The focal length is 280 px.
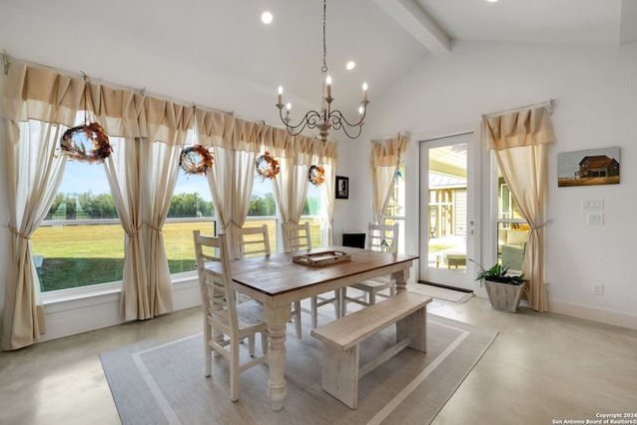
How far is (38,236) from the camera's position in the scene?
2586 mm

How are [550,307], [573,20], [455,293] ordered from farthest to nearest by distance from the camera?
[455,293] → [550,307] → [573,20]

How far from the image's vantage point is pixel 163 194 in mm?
3099

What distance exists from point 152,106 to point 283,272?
2.34 metres

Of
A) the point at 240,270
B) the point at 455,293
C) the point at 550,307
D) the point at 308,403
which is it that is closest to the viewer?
the point at 308,403

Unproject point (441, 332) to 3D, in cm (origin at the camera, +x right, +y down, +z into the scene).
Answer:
(119, 116, 274)

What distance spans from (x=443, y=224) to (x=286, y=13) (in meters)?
3.44

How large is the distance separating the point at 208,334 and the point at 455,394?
5.60 feet

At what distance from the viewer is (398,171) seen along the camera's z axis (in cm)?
467

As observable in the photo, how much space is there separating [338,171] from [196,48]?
113 inches

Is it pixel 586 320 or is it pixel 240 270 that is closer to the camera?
pixel 240 270

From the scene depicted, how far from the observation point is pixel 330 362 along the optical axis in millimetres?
1825

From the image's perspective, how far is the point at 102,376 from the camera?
204 centimetres

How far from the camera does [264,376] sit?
2040mm

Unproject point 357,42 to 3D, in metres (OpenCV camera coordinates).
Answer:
(0.51, -2.22, 3.69)

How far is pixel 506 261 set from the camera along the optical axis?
12.0ft

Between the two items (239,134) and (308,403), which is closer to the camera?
(308,403)

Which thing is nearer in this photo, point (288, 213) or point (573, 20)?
point (573, 20)

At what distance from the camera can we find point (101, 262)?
2.94 m

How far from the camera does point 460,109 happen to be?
12.9 ft

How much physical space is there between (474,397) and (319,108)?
4.23 m

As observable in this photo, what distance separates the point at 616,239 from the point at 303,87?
4102 mm

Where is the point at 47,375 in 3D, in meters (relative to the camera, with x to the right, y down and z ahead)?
(-1.96, 1.18, 2.05)
